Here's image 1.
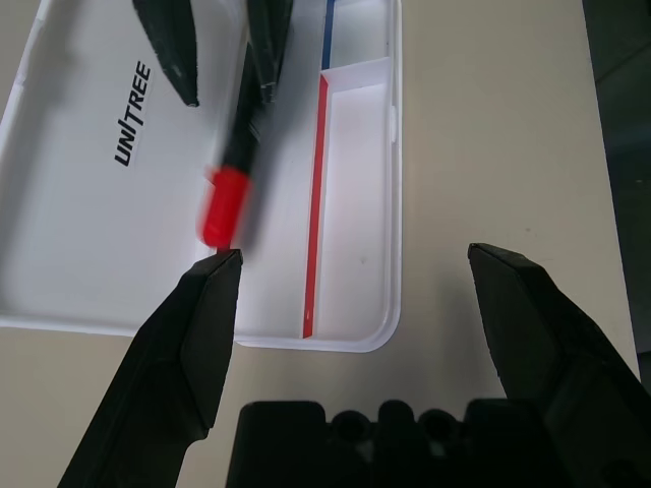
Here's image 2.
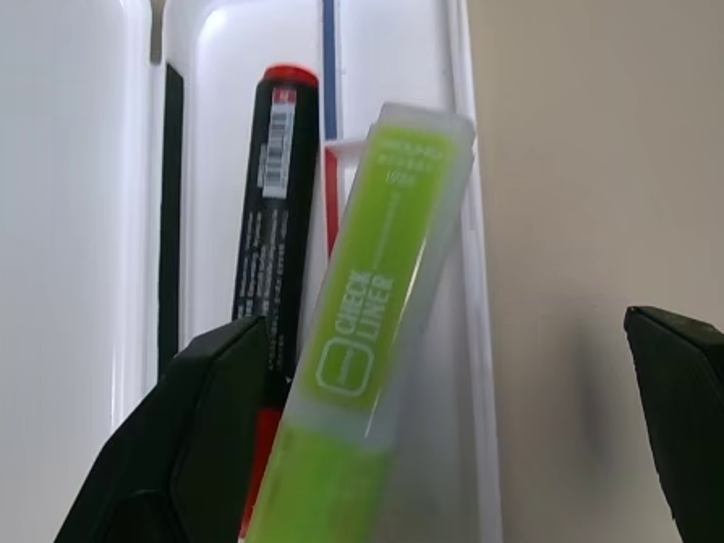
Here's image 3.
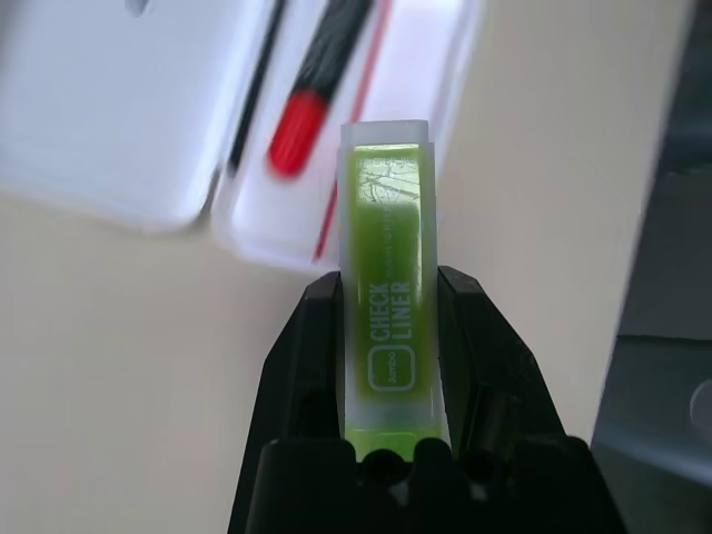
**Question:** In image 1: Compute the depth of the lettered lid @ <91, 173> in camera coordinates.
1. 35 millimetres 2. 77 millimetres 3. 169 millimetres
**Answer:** 3

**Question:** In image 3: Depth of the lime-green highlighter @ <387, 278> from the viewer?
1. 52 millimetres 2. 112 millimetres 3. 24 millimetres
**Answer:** 2

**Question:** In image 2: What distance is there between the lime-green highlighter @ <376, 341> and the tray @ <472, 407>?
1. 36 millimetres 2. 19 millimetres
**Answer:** 1

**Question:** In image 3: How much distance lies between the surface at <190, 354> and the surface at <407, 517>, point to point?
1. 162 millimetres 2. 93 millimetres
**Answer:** 1

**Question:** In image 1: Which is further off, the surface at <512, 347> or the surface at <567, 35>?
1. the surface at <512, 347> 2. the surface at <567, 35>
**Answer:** 2

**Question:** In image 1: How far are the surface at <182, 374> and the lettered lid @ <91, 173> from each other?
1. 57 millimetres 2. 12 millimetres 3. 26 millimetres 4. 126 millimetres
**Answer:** 4

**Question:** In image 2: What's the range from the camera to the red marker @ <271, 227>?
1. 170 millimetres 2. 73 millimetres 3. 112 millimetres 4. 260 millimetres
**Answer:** 1

